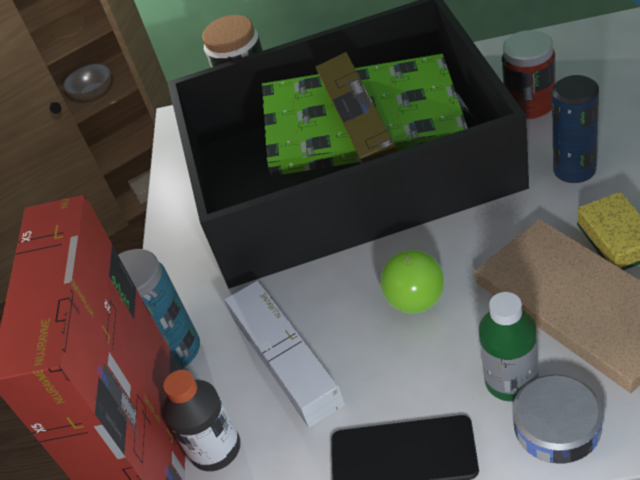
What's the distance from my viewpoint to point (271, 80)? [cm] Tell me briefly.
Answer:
125.6 centimetres from the camera.
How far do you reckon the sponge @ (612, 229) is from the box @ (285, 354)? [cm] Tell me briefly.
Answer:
About 39.7 centimetres.
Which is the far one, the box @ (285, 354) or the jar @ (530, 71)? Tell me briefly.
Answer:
The jar, I'd say.
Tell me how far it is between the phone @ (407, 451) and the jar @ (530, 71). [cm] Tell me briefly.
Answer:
The distance is about 53.1 centimetres.
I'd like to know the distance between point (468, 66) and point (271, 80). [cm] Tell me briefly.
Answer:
I get 28.0 centimetres.
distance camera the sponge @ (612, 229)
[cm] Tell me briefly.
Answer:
Roughly 100.3 centimetres from the viewpoint.
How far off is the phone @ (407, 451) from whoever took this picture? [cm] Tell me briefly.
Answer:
Its depth is about 89.1 centimetres.
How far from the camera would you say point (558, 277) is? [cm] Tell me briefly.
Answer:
Roughly 98.3 centimetres from the viewpoint.
